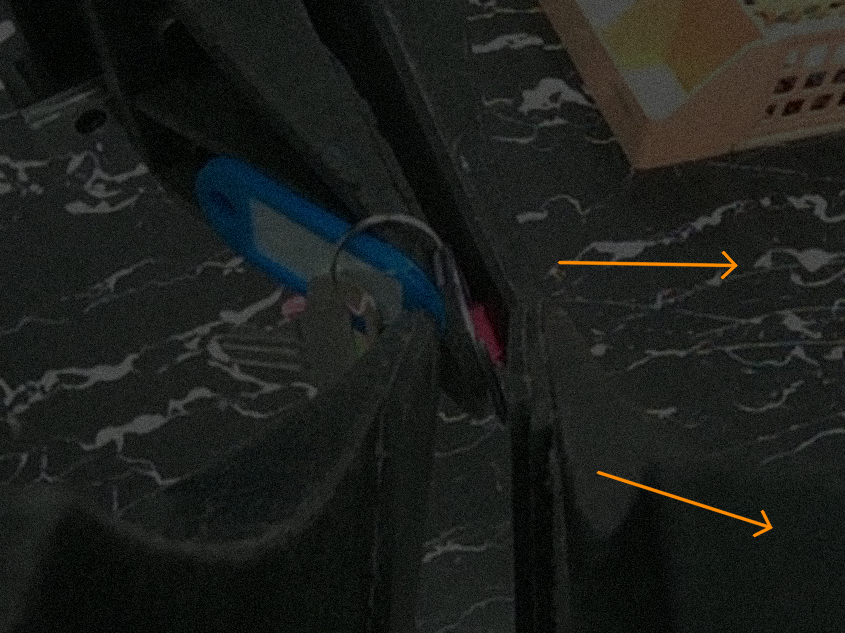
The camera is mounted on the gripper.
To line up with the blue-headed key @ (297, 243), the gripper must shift left.
